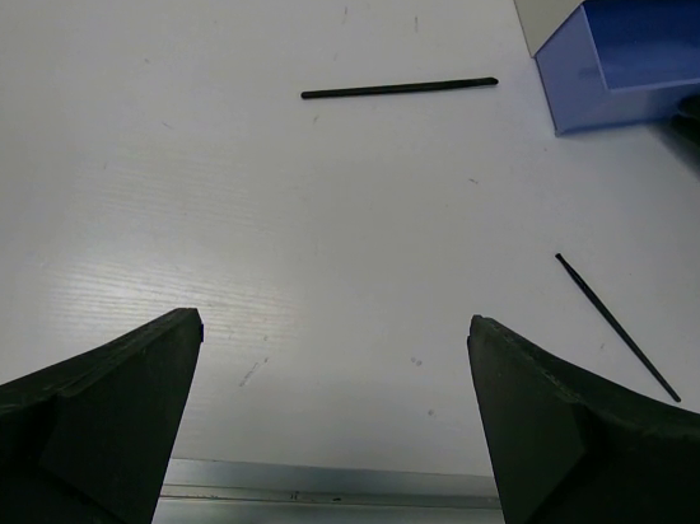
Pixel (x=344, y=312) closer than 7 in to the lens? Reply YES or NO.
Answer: NO
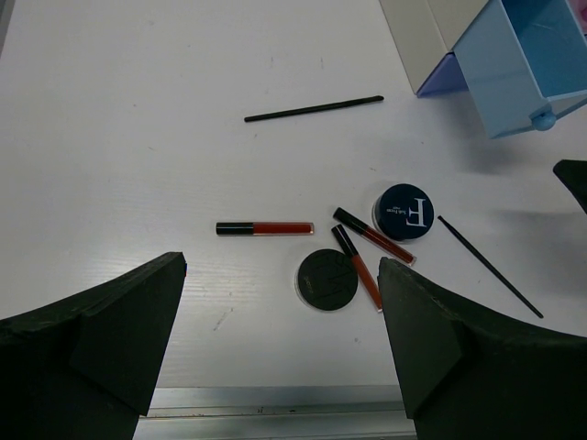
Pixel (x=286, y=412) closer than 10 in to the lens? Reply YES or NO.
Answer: NO
